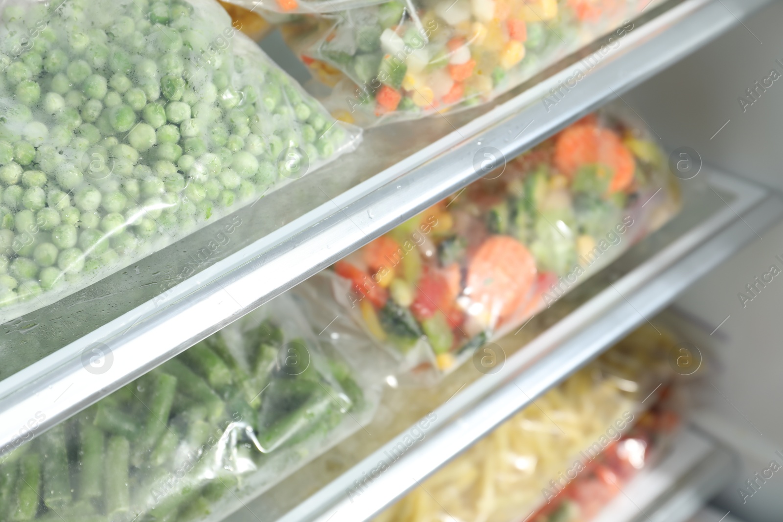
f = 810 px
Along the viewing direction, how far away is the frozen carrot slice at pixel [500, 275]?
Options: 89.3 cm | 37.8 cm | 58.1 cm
37.8 cm
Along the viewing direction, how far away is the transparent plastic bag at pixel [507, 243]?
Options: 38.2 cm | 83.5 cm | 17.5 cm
38.2 cm
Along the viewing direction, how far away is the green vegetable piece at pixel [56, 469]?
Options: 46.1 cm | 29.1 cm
29.1 cm
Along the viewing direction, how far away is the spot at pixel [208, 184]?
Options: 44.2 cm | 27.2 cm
27.2 cm
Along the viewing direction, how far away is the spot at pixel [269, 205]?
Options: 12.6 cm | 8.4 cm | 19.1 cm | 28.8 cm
28.8 cm
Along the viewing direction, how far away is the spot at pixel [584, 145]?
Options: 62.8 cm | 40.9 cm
40.9 cm
